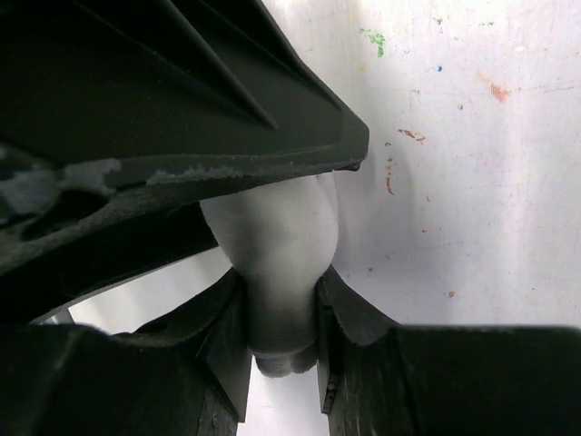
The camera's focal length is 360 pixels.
3D dist pixel [405, 382] to pixel [560, 34] (m)	0.108
3D dist pixel [319, 328] to pixel [323, 31] (m)	0.095
3D dist pixel [498, 421] to pixel [345, 55] (m)	0.111
farther of pixel [560, 34] and pixel [345, 55]	pixel [345, 55]
pixel [323, 31] z-depth (m)	0.115
more remote of pixel [319, 328] and pixel [165, 334]	pixel [319, 328]
pixel [498, 421] distance from viewpoint (m)	0.029
sensor-to-pixel [405, 382] distance (m)	0.032
